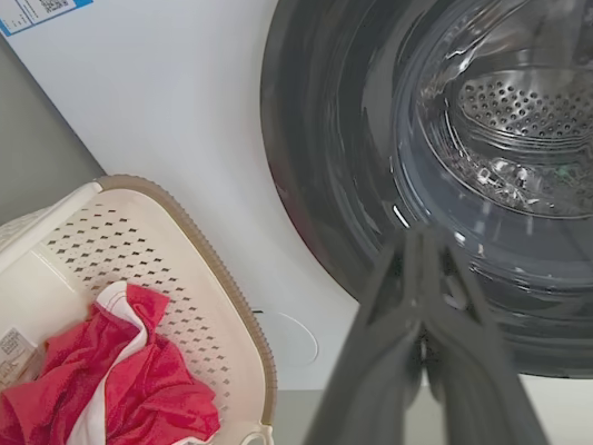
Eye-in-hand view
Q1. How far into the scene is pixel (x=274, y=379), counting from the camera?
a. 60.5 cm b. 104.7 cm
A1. a

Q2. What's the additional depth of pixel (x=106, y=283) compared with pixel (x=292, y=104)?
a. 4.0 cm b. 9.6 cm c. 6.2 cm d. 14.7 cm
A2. d

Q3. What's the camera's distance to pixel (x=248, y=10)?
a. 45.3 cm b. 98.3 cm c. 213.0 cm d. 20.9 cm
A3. a

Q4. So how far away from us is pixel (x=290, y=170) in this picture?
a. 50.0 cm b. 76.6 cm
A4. a

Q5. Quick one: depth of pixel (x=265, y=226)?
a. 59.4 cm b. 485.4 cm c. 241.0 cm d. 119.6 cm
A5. a

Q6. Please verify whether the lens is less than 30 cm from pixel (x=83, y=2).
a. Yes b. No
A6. b

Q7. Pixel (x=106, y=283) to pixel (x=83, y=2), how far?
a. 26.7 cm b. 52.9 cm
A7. a

